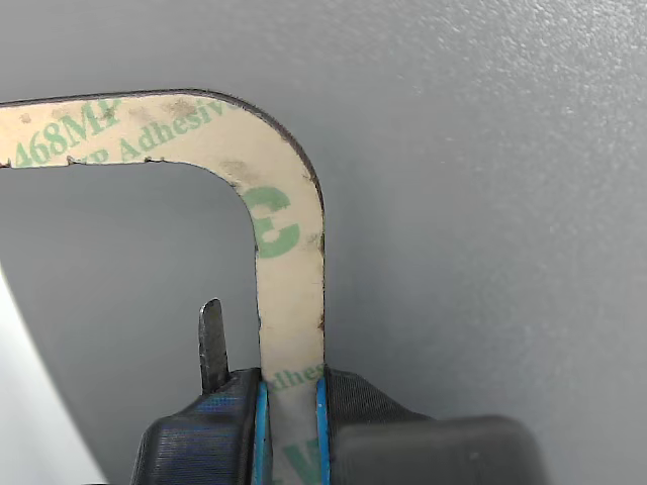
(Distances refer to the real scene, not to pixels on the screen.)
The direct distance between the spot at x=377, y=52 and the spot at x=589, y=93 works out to 53 mm.
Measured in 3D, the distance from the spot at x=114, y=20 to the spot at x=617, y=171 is 136 mm.
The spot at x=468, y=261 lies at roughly 183 mm from the camera.
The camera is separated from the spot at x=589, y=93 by 156 mm.
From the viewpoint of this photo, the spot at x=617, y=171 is 164 mm away.
